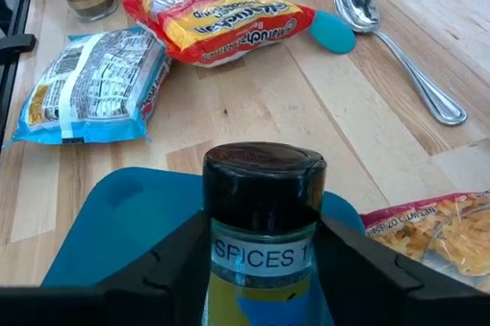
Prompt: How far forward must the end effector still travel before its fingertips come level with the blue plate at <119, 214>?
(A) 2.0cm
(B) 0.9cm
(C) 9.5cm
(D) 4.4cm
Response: (C)

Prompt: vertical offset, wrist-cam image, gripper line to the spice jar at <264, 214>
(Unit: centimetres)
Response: 1.3cm up

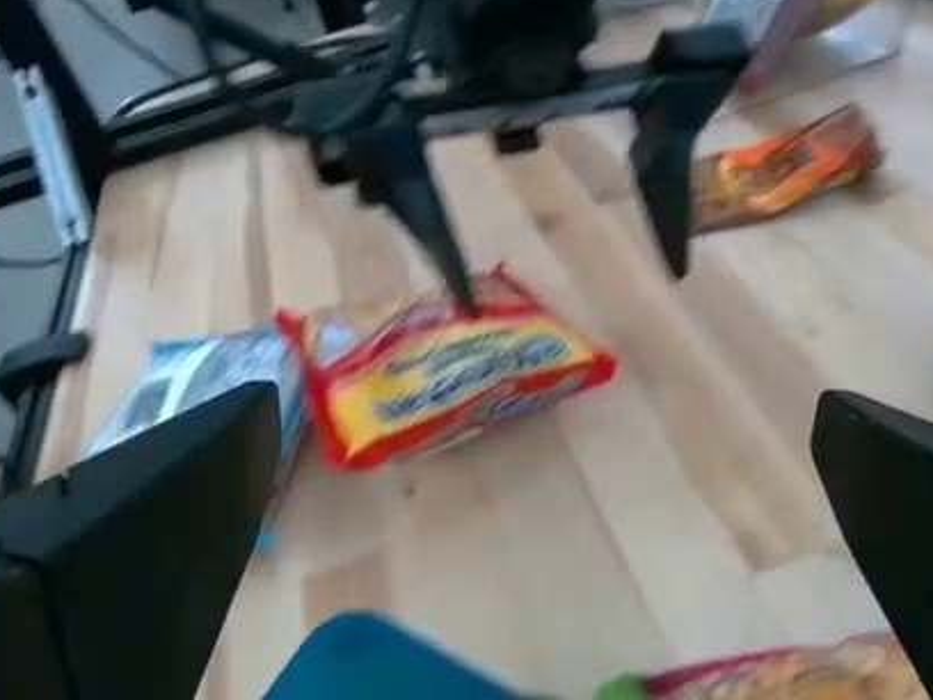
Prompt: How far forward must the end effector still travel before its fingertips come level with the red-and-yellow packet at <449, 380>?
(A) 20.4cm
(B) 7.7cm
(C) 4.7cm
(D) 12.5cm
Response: (A)

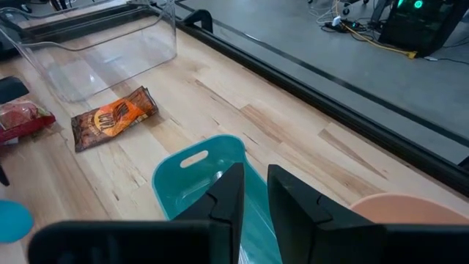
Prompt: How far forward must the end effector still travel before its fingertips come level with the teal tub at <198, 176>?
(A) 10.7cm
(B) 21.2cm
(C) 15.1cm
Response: (C)

